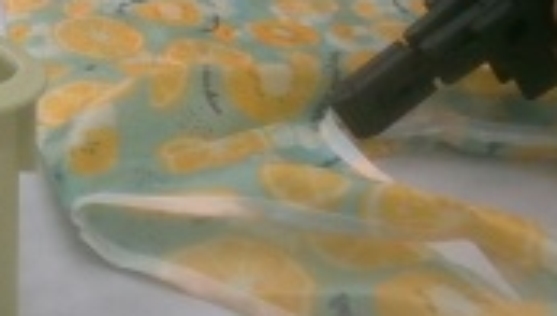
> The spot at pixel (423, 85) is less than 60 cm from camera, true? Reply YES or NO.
YES.
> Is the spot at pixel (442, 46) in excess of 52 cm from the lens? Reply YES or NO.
NO.
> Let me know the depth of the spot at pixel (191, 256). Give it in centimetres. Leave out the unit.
23.8
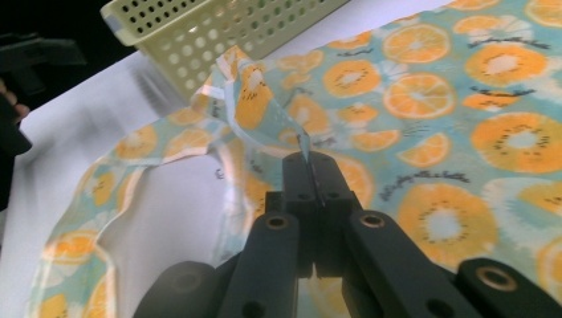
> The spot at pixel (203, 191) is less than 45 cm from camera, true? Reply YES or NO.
YES.
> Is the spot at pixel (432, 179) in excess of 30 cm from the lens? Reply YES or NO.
NO.
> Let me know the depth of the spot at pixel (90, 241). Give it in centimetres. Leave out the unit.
21.4
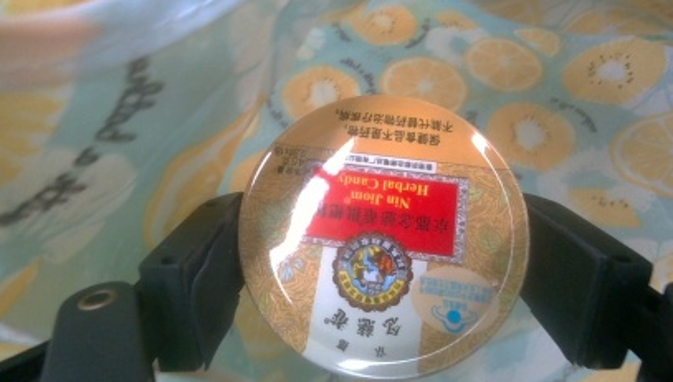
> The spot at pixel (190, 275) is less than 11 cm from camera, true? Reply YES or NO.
YES.
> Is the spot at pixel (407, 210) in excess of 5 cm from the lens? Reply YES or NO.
YES.
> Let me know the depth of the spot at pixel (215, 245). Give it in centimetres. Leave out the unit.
7.2
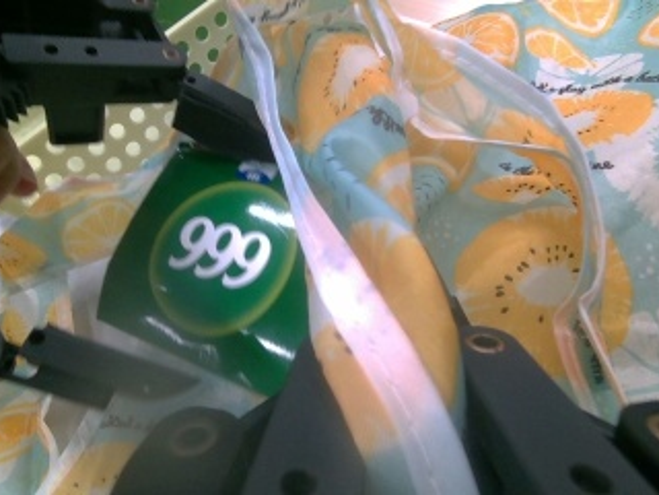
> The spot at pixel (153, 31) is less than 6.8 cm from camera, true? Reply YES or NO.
NO.
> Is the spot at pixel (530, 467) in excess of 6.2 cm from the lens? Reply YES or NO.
NO.
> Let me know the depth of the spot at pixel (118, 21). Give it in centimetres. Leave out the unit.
14.9
